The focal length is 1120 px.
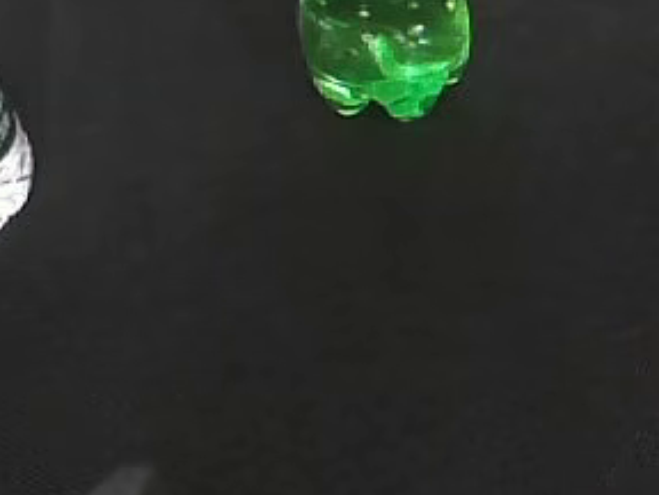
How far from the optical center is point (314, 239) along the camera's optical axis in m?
0.365

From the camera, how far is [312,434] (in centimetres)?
31.8

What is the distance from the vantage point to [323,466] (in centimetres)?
31.1

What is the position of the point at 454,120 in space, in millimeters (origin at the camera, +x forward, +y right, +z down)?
(390, 43, -44)

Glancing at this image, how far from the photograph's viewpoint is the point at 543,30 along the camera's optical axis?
41.3 cm

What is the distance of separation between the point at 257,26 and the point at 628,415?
0.704ft

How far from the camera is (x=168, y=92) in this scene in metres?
0.419

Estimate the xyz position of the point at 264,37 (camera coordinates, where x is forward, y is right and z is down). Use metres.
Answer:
(0.432, -0.024, -0.078)

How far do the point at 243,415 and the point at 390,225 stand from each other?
80 mm

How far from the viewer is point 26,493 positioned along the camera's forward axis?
0.321 meters

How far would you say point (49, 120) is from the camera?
0.418 metres

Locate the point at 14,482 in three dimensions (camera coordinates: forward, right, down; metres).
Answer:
(0.324, -0.086, 0.066)

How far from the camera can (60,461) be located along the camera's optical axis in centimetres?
32.6

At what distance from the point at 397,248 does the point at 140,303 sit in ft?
0.266

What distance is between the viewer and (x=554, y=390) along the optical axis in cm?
31.5

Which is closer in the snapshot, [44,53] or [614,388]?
[614,388]

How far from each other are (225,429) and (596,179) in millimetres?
144

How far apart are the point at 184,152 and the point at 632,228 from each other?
6.12 inches

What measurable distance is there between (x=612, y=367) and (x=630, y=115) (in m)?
0.104
